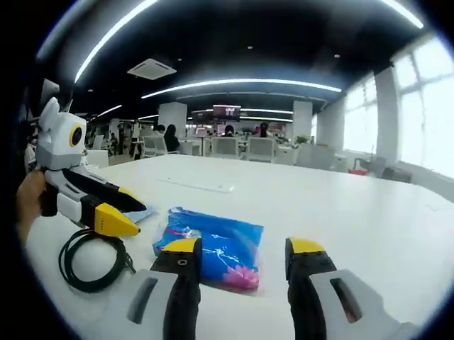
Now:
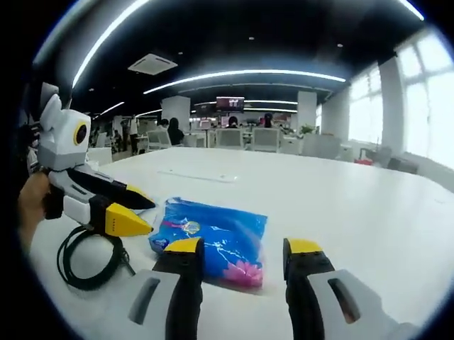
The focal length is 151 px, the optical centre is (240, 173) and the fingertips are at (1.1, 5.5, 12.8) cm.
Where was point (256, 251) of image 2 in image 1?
[253, 257]
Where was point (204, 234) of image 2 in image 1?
[205, 241]
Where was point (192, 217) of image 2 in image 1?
[194, 226]
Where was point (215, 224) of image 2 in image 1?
[215, 232]
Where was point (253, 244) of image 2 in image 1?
[250, 250]
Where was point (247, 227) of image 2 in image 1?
[244, 235]
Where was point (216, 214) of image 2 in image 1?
[216, 224]
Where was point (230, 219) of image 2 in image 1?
[228, 228]
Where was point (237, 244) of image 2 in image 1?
[236, 250]
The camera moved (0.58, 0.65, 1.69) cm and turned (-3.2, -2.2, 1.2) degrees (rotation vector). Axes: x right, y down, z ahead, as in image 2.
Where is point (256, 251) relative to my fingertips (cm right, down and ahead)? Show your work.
Same point in image 1: (253, 257)
Lens distortion: too large to triangulate
Depth by eye ≈ 13.2 cm
Right of the camera ≈ 1.5 cm
Down from the camera ≈ 7.6 cm
Offset = (right, down, depth) − fingertips = (1.5, 7.6, 13.2) − (1.1, 5.5, 12.8) = (0.4, 2.1, 0.4) cm
Between the fingers? no
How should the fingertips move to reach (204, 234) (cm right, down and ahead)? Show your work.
Same point in image 1: (205, 241)
Lens distortion: too large to triangulate
Depth by eye ≈ 14.9 cm
Right of the camera ≈ -3.9 cm
Down from the camera ≈ 6.7 cm
Offset = (right, down, depth) − fingertips = (-3.9, 6.7, 14.9) − (1.1, 5.5, 12.8) = (-5.0, 1.2, 2.1) cm
Between the fingers? no
